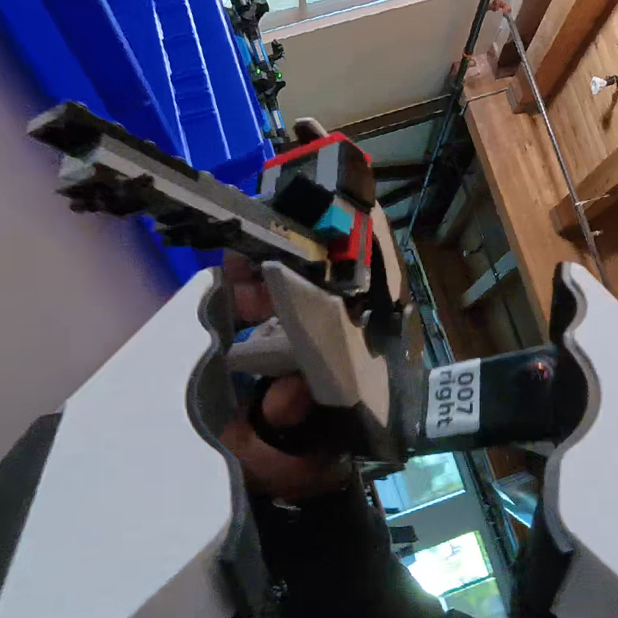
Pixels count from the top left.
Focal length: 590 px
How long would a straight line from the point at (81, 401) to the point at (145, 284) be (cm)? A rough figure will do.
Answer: It's about 33 centimetres.
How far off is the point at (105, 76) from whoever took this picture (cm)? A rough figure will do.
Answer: It's about 34 centimetres away.
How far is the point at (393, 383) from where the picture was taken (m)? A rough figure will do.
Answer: About 0.25 metres.
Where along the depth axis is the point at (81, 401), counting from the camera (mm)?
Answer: It's 97 millimetres away.
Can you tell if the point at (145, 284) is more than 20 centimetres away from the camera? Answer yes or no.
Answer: Yes.
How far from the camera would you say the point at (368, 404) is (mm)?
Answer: It's about 210 millimetres away.
